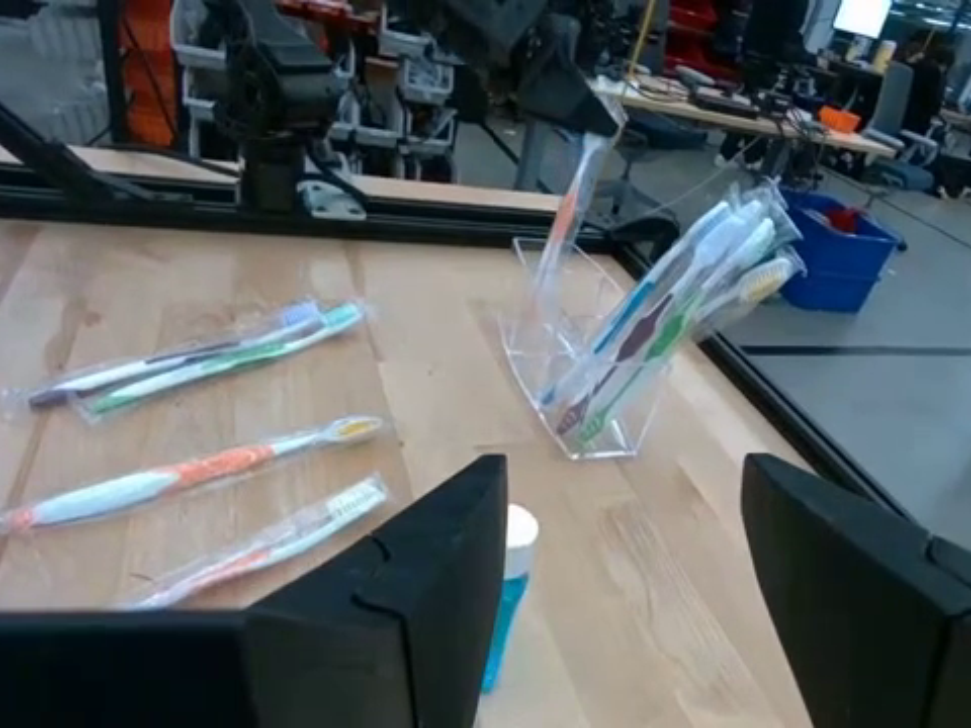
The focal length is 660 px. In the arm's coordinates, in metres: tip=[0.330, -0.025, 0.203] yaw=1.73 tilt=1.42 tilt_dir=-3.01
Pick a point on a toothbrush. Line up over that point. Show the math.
Toothbrush: pixel (102, 498)
Where the gripper would land: below the picture
Gap right in the picture ≈ -0.205 m
Gap up in the picture ≈ 0.157 m
Picture right, in the arm's axes = (cos(yaw), sin(yaw)) = (cos(1.73), sin(1.73)) = (-0.159, 0.987)
Picture up, in the arm's axes = (-sin(yaw), cos(yaw)) = (-0.987, -0.159)
Move = gap right × picture right + gap up × picture up = -0.205 × (-0.159, 0.987) + 0.157 × (-0.987, -0.159) = (-0.122, -0.227) m
Target = tip + move = (0.330, -0.025) + (-0.122, -0.227) = (0.208, -0.252) m
Length of the move = √((-0.122)² + (-0.227)²) = 0.258 m
Lined up before the move (within 0.02 m)? 0.258 ≥ 0.02, so no
